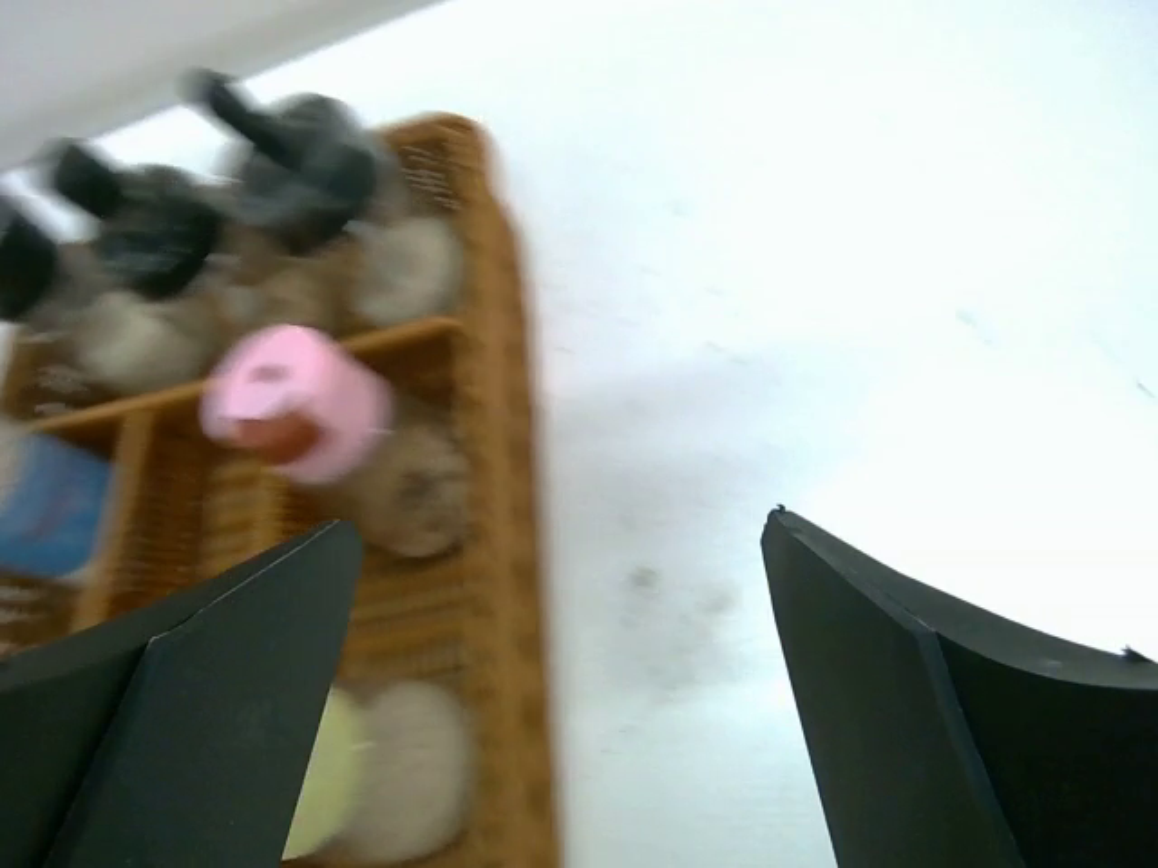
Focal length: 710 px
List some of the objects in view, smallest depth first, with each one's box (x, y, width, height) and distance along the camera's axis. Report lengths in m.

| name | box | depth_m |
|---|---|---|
| clear plastic jar | [192, 72, 271, 263] | 0.271 |
| pink capped bottle | [201, 326, 268, 231] | 0.272 |
| clear plastic jar | [51, 143, 202, 251] | 0.311 |
| black capped bottle | [0, 197, 109, 143] | 0.319 |
| clear plastic jar | [0, 197, 110, 219] | 0.321 |
| brown plastic basket | [40, 118, 519, 750] | 0.345 |
| brown plastic basket | [0, 116, 470, 304] | 0.380 |

